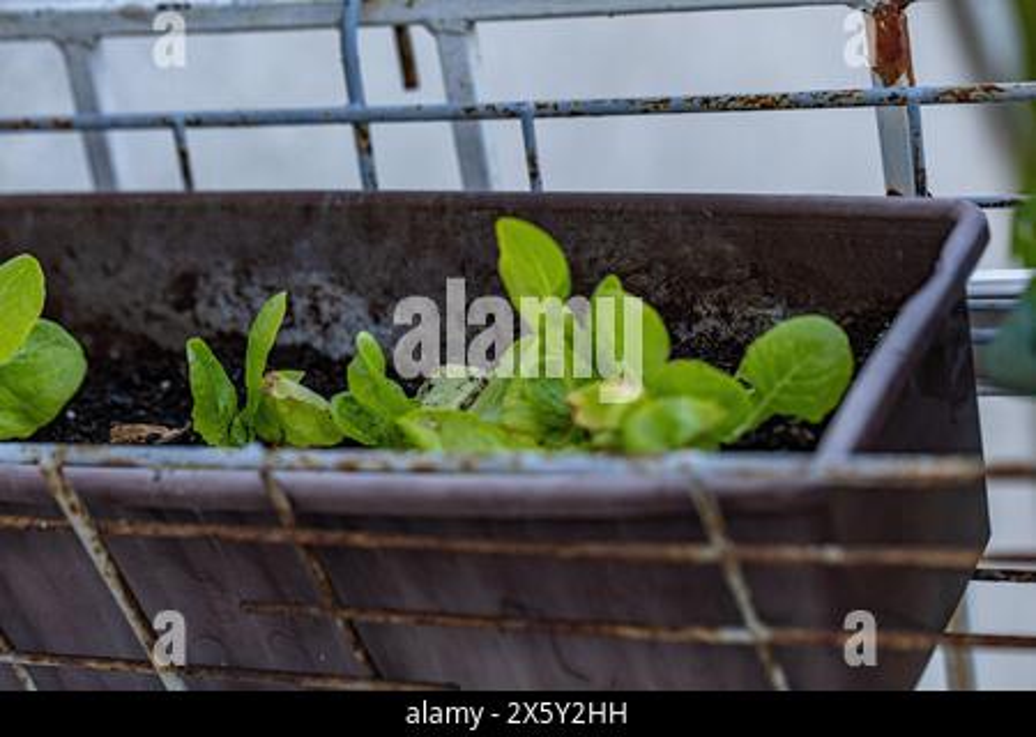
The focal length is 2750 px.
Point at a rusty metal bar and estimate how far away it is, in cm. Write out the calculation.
Location: (107, 567)
Opposite edges: (47, 461), (176, 689)
Size in the image = √((176 − 47)² + (689 − 461)²) = 262 px
Actual size ≈ 8.1 cm
Distance from the camera = focal length × actual size / size in the image = 2750 × 8.1 / 262 = 85.0 cm
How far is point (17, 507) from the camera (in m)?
0.865
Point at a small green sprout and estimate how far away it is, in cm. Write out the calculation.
Location: (261, 394)
Opposite edges: (187, 348), (339, 443)
Size in the image = √((339 − 187)² + (443 − 348)²) = 179 px
Actual size ≈ 6.1 cm
Distance from the camera = focal length × actual size / size in the image = 2750 × 6.1 / 179 = 93.7 cm
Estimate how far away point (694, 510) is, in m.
0.763
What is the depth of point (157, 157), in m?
1.327
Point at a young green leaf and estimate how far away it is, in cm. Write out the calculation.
Location: (456, 431)
Opposite edges: (399, 424), (530, 445)
Size in the image = √((530 − 399)² + (445 − 424)²) = 133 px
Actual size ≈ 4.1 cm
Distance from the camera = focal length × actual size / size in the image = 2750 × 4.1 / 133 = 84.8 cm
